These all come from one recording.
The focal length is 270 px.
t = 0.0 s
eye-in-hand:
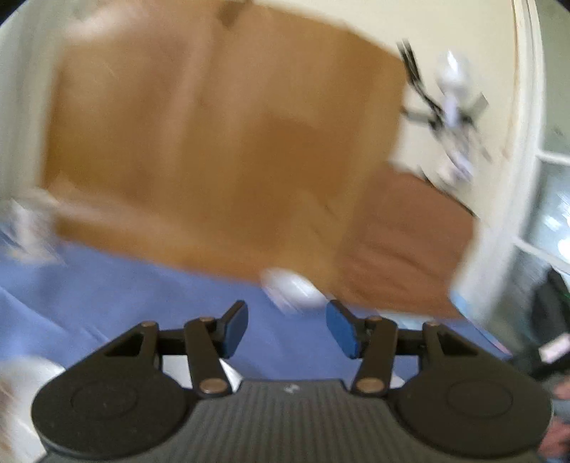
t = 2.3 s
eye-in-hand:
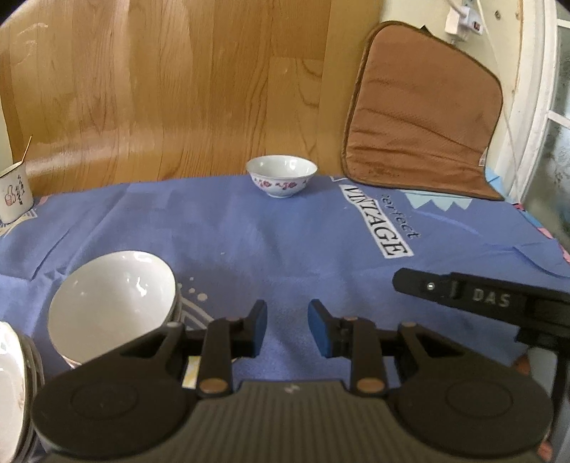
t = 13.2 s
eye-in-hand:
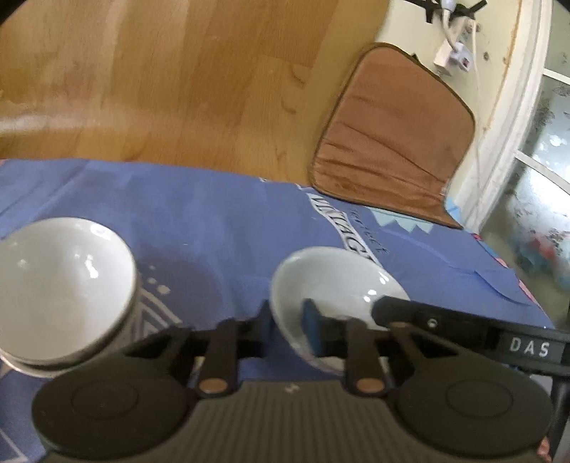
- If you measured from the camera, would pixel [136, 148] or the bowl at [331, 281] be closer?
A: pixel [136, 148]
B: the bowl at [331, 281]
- B
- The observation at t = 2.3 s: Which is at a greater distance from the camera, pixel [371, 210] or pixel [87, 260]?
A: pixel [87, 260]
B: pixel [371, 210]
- B
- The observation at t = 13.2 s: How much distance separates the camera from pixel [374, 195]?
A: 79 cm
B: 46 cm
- B
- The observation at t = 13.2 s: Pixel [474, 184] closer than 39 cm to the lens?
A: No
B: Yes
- A
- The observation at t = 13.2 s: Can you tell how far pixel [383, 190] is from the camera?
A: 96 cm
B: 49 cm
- B
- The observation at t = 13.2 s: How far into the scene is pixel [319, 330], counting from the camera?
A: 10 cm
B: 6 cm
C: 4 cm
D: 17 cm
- A
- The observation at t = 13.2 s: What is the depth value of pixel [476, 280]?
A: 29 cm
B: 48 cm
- A
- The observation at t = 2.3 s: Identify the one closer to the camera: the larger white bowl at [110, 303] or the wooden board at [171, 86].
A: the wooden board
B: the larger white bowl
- B
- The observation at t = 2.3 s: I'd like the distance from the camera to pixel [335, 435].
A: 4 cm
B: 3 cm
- A
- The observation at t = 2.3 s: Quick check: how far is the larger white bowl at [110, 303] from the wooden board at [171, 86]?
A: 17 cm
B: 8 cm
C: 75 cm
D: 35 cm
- D
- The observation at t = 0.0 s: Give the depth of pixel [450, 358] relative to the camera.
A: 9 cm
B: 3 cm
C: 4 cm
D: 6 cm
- D
